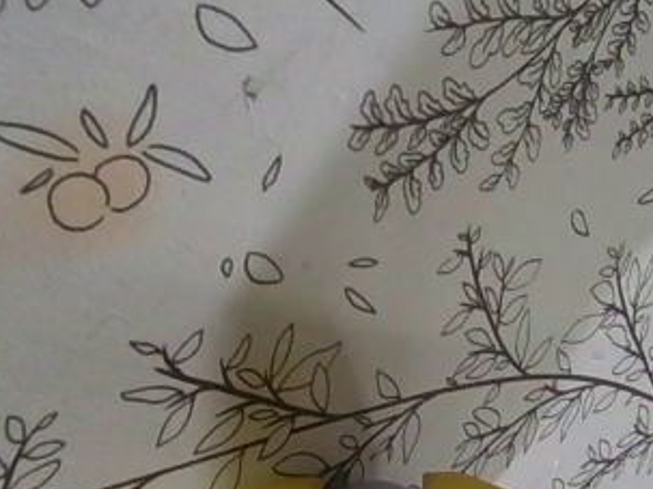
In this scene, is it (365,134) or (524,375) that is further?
(524,375)

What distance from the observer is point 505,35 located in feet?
0.301

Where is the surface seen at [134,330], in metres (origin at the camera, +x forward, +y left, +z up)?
(0.077, 0.017, -0.008)

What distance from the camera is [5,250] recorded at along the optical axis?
67 millimetres

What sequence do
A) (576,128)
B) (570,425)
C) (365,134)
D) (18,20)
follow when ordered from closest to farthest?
(18,20) → (365,134) → (576,128) → (570,425)

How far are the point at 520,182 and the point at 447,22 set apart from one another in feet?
0.081

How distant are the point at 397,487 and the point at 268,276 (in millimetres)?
34

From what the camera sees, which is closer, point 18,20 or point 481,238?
point 18,20

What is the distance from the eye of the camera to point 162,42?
69 mm

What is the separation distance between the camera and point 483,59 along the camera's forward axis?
91 mm

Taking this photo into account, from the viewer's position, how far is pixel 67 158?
67 millimetres

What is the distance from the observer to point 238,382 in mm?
86

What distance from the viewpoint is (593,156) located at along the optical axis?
0.358 ft

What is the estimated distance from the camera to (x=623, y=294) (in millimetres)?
125

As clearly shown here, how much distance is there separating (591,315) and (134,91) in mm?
79

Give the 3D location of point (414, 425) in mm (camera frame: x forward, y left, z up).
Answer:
(105, -11, -22)

